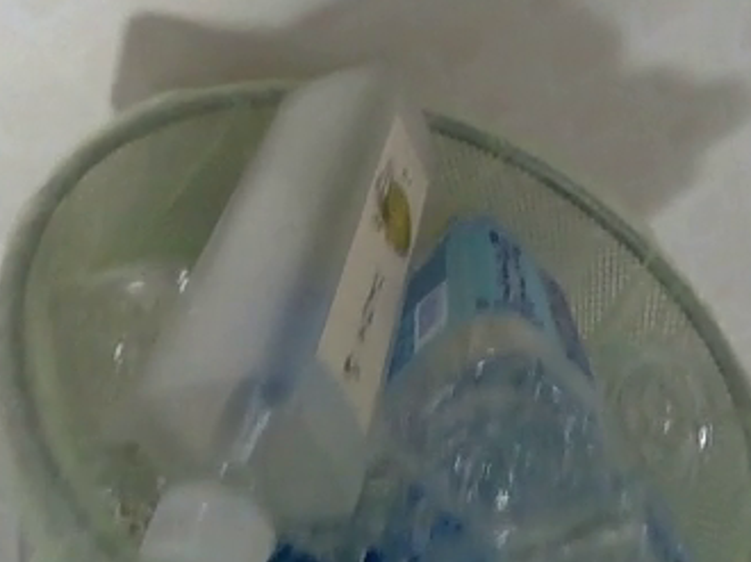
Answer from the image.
<question>How far must I push the gripper forward so the fingertips line up with the labelled bottle seen at [256, 399]?
1) 2.3 centimeters
2) 1.1 centimeters
3) 5.0 centimeters
4) 10.7 centimeters</question>
<answer>4</answer>
<question>How far should the hand move laterally to line up with the labelled bottle seen at [256, 399]?
1) right: 2.1 centimeters
2) left: 2.1 centimeters</question>
<answer>2</answer>
